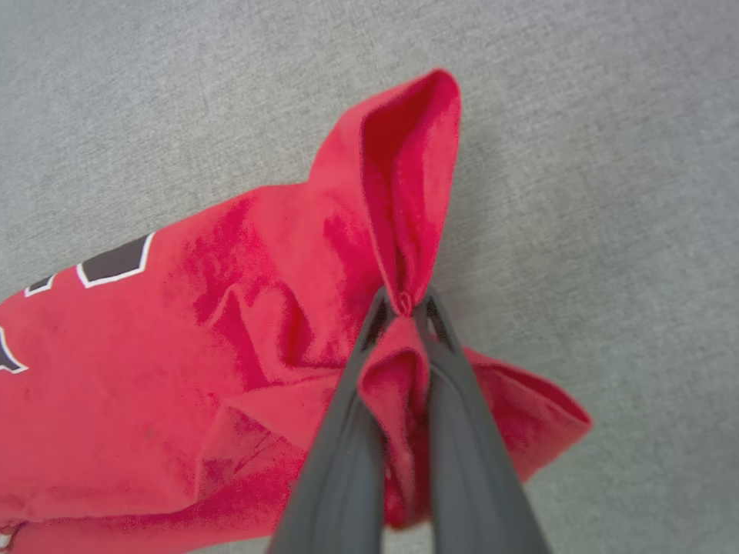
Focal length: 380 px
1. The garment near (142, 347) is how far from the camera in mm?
158
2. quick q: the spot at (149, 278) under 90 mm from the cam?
No
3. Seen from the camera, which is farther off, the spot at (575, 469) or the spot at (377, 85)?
spot at (377, 85)
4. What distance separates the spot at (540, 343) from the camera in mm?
128
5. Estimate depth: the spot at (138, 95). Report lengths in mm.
193
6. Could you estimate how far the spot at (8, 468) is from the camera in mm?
185
